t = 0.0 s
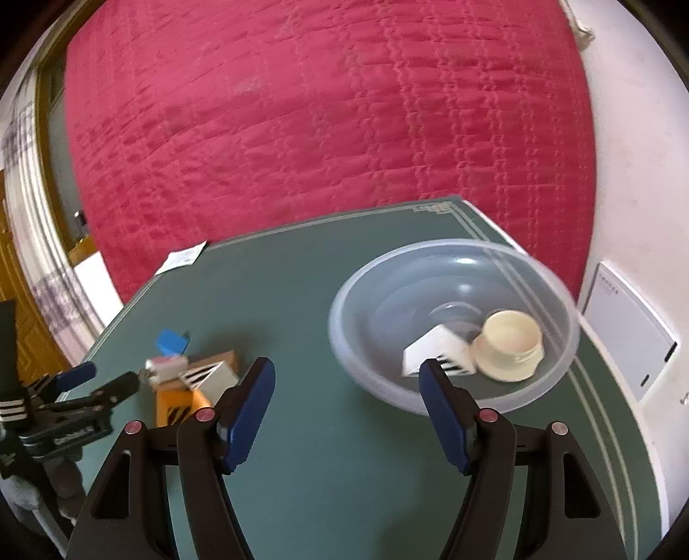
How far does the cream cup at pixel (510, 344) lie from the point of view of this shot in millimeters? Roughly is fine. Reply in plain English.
Looks like 171 mm.
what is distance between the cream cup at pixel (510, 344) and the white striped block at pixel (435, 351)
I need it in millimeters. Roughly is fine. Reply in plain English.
I'd say 60 mm.
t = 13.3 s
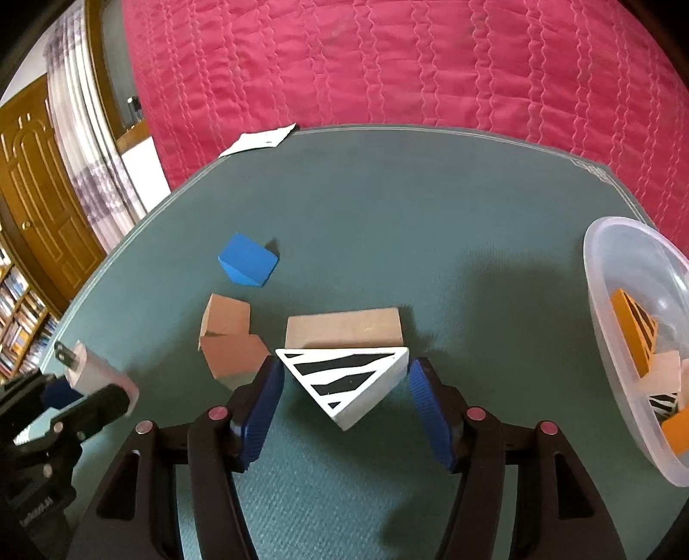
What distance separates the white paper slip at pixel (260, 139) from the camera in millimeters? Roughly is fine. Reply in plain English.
I'd say 448 mm.
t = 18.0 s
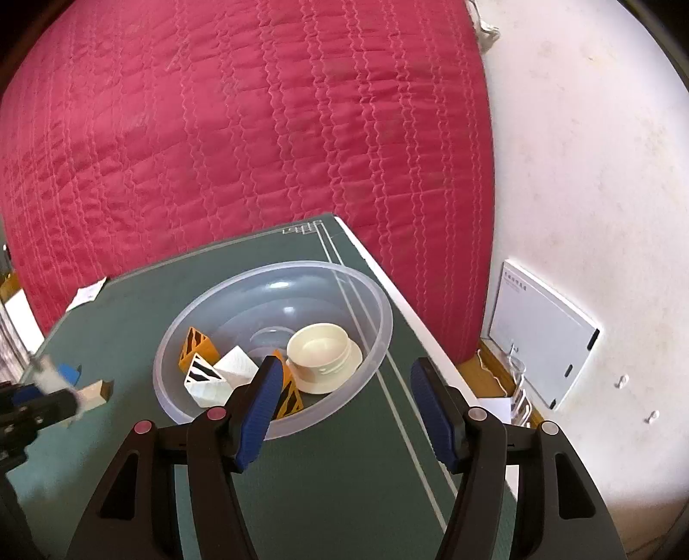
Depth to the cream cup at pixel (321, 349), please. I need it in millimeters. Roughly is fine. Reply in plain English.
Somewhere near 205 mm.
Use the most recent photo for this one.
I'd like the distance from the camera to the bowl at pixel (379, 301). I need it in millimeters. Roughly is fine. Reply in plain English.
The camera is 232 mm from the bowl at pixel (379, 301).
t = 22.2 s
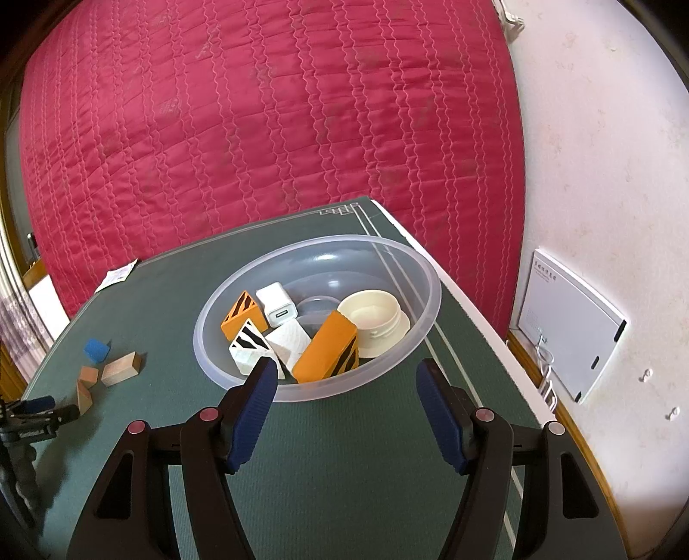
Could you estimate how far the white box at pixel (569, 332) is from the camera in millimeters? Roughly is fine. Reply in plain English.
That's 569 mm.
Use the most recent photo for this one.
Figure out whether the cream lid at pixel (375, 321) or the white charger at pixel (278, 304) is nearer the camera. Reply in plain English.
The cream lid is in front.
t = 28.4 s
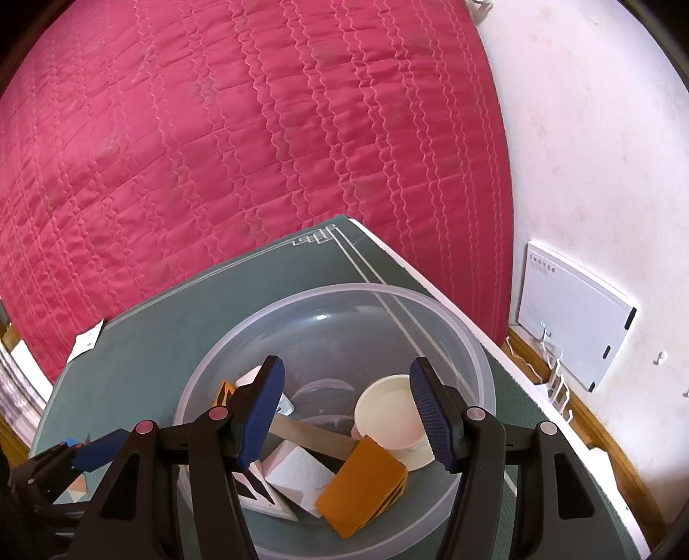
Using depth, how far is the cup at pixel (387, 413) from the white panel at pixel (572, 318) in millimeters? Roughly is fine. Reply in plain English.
Best guess: 737 mm.
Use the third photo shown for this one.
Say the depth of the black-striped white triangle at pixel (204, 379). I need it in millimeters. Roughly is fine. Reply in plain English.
Close to 176 mm.
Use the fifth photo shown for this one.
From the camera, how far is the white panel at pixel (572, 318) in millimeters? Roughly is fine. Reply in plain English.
543 mm or so.
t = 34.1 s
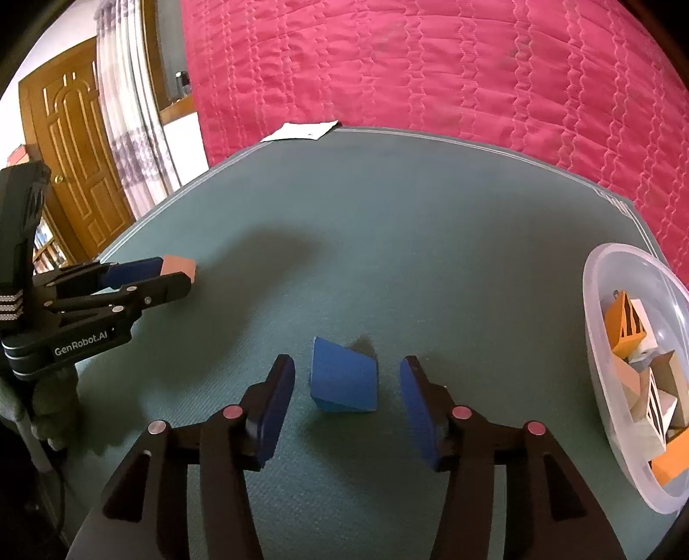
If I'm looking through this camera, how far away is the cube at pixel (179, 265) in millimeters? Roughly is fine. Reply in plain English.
It's roughly 176 mm from the lens.
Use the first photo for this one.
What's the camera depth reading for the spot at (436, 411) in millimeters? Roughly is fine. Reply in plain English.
Looks like 88 mm.
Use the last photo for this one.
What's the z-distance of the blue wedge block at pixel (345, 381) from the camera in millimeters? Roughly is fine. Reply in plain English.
The depth is 118 mm.
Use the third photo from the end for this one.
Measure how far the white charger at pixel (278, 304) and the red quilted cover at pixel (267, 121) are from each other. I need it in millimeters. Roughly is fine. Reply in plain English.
Approximately 468 mm.
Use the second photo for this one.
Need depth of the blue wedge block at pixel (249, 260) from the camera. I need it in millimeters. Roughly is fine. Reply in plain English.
Estimated at 181 mm.
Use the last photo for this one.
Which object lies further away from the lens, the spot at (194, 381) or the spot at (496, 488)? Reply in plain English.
The spot at (194, 381) is deeper.
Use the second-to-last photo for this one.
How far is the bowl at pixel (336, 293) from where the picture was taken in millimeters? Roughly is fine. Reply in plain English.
Somewhere near 240 mm.
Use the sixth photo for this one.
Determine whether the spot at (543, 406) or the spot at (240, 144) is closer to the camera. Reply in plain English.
The spot at (543, 406), it seems.
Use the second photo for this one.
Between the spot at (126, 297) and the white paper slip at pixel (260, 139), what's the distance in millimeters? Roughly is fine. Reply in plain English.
About 398 mm, straight-line.
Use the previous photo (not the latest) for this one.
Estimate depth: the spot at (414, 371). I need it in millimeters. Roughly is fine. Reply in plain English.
That's 109 mm.
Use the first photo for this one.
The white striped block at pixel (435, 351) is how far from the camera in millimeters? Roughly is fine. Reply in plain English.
It's about 184 mm away.
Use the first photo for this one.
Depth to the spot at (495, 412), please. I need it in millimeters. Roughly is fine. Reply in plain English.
That's 71 mm.
